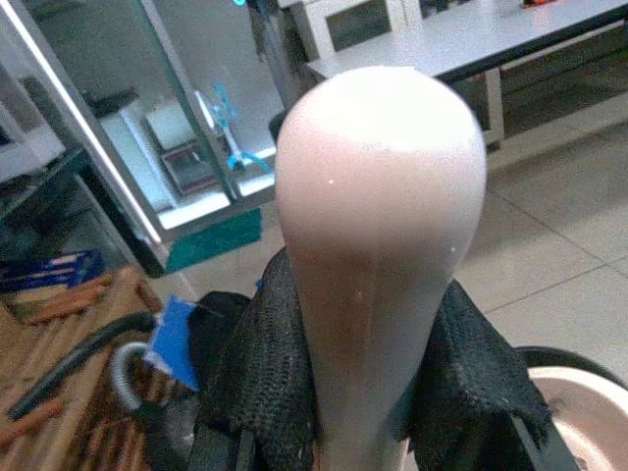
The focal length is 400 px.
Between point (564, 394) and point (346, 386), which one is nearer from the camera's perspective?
point (346, 386)

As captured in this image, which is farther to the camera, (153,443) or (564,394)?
(153,443)

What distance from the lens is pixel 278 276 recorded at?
2.77 inches

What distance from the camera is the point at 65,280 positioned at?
104.8 centimetres

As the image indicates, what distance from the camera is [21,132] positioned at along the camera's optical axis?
1.15 metres

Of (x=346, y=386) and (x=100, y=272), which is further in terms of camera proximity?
(x=100, y=272)

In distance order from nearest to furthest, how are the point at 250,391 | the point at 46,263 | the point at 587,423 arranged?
the point at 250,391, the point at 587,423, the point at 46,263

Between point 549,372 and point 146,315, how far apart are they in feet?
2.46

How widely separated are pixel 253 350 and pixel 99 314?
0.93 metres

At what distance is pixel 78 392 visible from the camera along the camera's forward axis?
670mm

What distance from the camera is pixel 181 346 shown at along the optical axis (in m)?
0.83

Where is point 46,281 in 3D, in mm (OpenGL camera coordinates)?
(-708, -117, -1048)

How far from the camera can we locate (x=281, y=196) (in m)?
0.06

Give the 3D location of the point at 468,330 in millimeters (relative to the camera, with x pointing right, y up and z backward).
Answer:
(24, -14, -62)

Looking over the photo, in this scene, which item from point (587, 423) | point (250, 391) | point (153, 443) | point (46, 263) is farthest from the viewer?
point (46, 263)

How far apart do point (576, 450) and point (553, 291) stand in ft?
2.01

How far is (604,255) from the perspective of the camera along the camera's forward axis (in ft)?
3.37

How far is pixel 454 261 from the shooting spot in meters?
0.06

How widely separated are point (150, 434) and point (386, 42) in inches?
42.23

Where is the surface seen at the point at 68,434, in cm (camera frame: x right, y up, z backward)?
(-37.4, -29.8, -60.2)

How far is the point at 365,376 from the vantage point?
0.199 feet

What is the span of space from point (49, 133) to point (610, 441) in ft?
5.05

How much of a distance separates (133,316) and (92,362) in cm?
12.0
